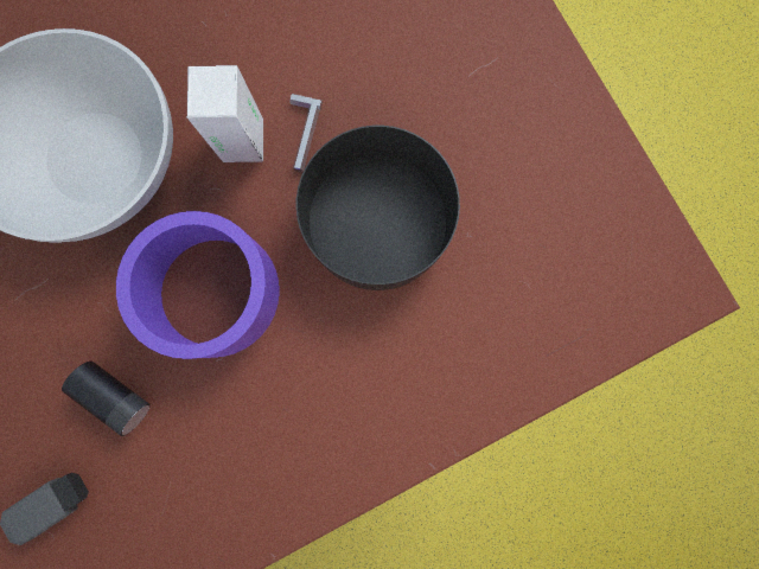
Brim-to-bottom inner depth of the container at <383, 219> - 5 cm
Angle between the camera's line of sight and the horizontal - 83 degrees
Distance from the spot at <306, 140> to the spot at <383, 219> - 8 cm
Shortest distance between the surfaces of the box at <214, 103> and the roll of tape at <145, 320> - 5 cm
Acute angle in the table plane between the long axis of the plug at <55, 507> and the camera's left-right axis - 34 degrees
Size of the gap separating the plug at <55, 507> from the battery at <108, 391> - 4 cm
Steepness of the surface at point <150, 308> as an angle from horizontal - 90 degrees
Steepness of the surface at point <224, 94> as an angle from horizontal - 0 degrees
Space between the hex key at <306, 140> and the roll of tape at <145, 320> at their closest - 6 cm
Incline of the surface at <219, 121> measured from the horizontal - 88 degrees
